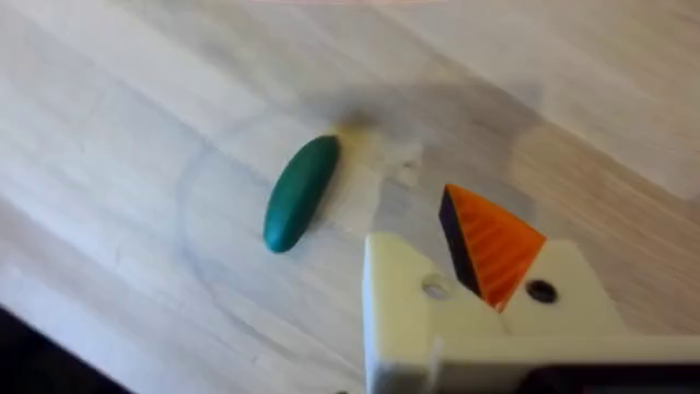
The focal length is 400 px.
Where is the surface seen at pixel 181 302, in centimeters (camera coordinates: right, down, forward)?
(-13.9, 8.5, 33.4)

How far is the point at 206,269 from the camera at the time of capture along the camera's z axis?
1.082 ft

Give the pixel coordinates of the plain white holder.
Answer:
[399,301]

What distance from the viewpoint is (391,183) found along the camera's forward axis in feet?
1.004

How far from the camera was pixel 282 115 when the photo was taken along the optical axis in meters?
0.315

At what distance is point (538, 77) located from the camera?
288 millimetres

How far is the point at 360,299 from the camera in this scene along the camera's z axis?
312mm

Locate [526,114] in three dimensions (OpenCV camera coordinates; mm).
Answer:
(131, -63, 290)

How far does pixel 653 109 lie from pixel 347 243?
0.238m

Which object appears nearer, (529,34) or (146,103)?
(529,34)

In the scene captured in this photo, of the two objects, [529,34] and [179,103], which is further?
[179,103]

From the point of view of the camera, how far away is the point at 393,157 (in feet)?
1.000

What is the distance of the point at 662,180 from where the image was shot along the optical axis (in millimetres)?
280

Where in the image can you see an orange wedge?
[493,243]

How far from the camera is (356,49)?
0.305 metres

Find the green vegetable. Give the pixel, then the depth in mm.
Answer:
(301, 192), 283 mm

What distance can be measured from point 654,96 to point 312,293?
0.940 feet

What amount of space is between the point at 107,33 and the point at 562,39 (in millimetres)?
358

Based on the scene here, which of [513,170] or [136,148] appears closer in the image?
[513,170]

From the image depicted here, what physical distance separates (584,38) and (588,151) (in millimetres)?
80
